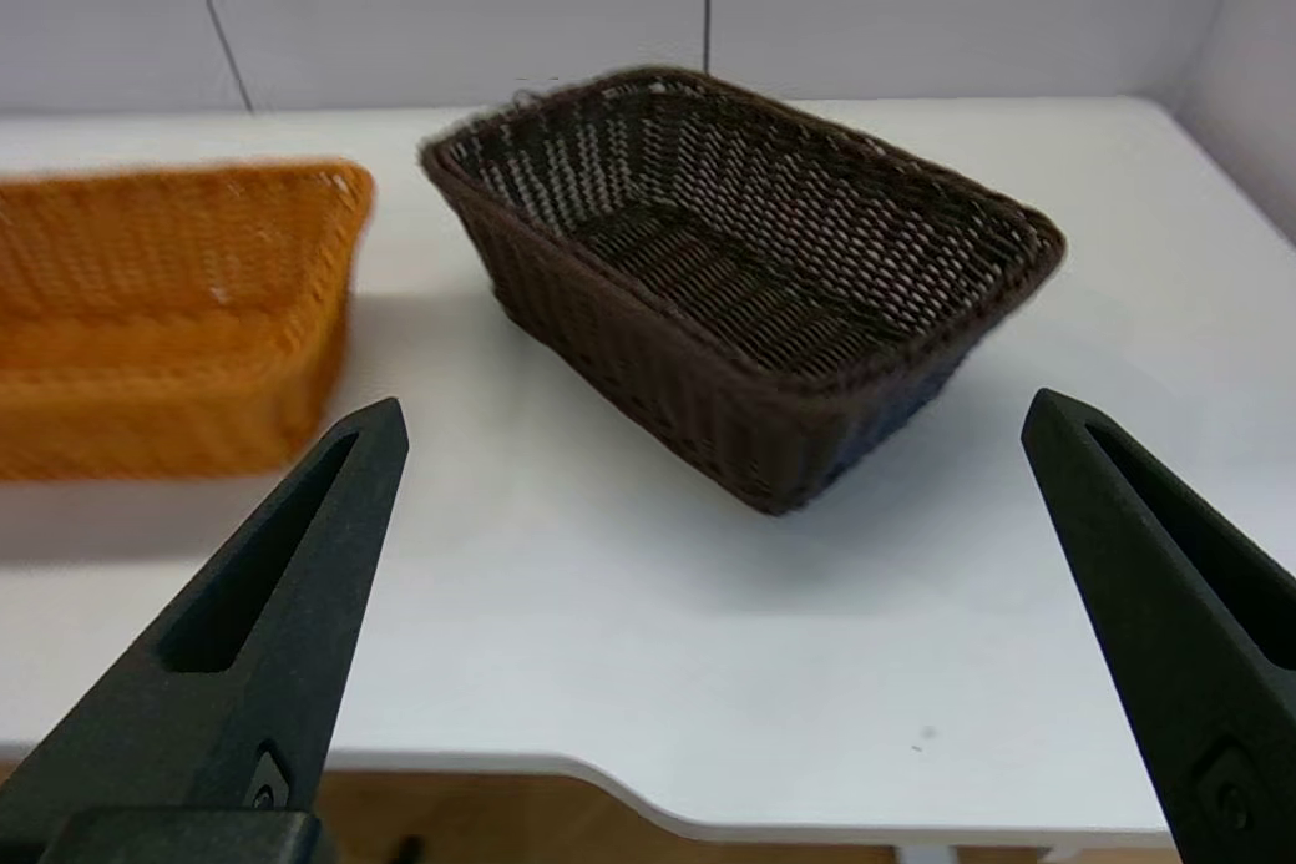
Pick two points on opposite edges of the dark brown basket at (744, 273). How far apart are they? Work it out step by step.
Actual size ≈ 18.1 cm
Edges: (597, 389), (812, 114)
Size in the image = √((812 - 597)² + (389 - 114)²) = 349 px
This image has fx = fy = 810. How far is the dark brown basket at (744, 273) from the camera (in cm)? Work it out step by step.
Distance = focal length × actual size / size in the image = 810 × 18.1 / 349 = 42.0 cm
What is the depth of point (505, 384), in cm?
41.5
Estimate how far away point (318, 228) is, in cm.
43.9
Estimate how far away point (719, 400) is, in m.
0.30
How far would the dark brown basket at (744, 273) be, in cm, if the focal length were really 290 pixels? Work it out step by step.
Distance = focal length × actual size / size in the image = 290 × 18.1 / 349 = 15.0 cm
